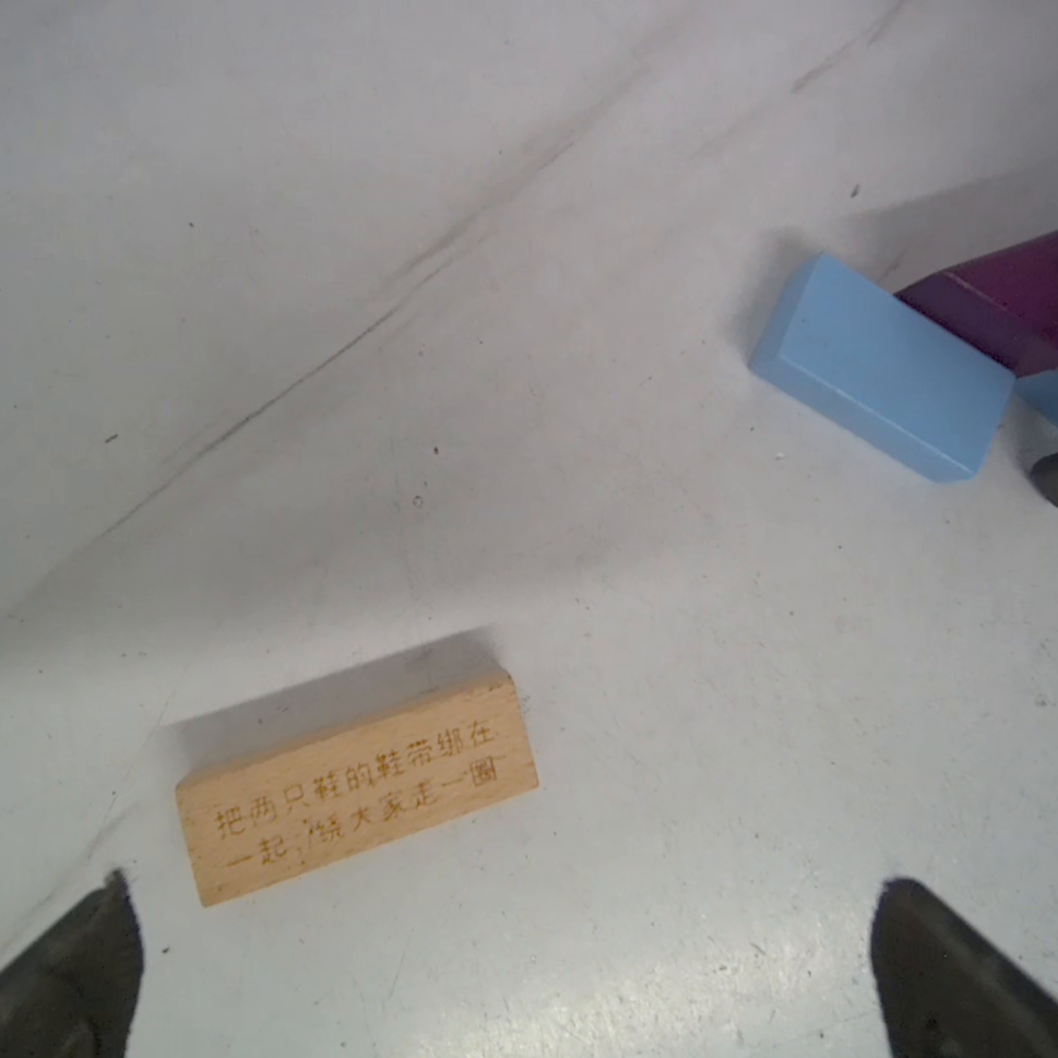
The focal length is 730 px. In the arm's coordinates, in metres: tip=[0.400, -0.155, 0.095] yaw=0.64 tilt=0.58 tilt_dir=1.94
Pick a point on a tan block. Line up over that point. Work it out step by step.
Tan block: pixel (359, 791)
Spot straight below the gripper: (423, 770)
Offset right in the image ≈ -0.014 m
Offset up in the image ≈ -0.003 m
Image right, in the arm's axes = (cos(yaw), sin(yaw)) = (cos(0.64), sin(0.64)) = (0.802, 0.597)
Image up, in the arm's axes = (-sin(yaw), cos(yaw)) = (-0.597, 0.802)
Move = offset right * image right + offset up * image up = -0.014 * (0.802, 0.597) + (-0.003) * (-0.597, 0.802) = (-0.009, -0.011) m
Goal = tip + move = (0.400, -0.155) + (-0.009, -0.011) = (0.391, -0.166) m
Distance to move = sqrt((-0.009)^2 + (-0.011)^2) = 0.014 m
Lined up before the move (within 0.02 m)? 0.014 < 0.02, so yes
